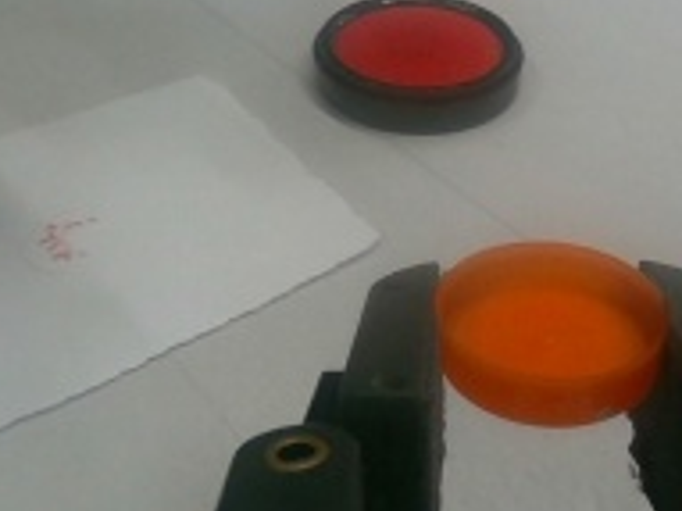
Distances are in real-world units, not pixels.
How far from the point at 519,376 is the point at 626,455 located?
99 mm

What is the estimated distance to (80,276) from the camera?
204 mm

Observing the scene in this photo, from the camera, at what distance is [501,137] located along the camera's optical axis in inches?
9.42

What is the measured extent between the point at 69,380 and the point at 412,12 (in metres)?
0.169

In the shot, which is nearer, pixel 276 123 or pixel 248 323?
pixel 248 323

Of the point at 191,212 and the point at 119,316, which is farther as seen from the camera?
the point at 191,212

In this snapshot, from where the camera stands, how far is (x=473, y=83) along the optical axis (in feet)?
0.781

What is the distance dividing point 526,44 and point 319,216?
4.63 inches

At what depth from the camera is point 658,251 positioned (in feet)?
0.655

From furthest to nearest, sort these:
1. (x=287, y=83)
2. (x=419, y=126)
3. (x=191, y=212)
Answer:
(x=287, y=83) → (x=419, y=126) → (x=191, y=212)

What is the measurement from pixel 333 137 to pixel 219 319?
78 mm

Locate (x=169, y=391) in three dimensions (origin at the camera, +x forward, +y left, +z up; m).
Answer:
(0.177, 0.036, -0.030)

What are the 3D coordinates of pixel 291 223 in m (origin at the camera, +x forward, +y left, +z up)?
(0.214, 0.013, 0.009)

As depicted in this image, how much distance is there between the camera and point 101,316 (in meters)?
0.194

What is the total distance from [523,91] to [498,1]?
65mm

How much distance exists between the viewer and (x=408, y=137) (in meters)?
0.241

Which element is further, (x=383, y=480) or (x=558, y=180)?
(x=558, y=180)

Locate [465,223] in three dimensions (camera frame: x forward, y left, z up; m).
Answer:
(0.211, -0.035, 0.009)

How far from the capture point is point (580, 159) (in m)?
0.230

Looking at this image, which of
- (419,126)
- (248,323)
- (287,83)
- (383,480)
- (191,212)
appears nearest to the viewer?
(383,480)

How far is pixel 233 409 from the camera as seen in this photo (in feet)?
0.565

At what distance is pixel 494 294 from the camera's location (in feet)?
0.273

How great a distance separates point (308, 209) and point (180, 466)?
0.268 ft
